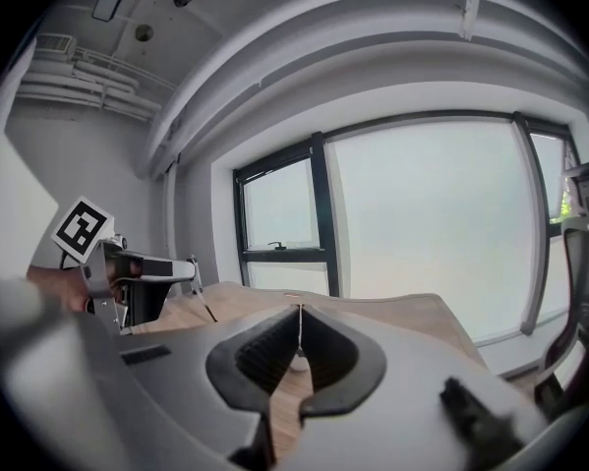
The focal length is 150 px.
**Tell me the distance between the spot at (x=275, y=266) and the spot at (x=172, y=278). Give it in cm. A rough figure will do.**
119 centimeters

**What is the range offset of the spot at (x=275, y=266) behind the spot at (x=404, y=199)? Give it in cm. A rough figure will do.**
53 centimeters

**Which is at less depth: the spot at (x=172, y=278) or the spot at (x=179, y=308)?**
the spot at (x=172, y=278)

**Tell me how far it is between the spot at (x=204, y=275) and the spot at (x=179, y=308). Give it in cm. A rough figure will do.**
75 centimeters

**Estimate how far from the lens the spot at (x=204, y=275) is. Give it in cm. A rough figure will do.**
134 centimeters

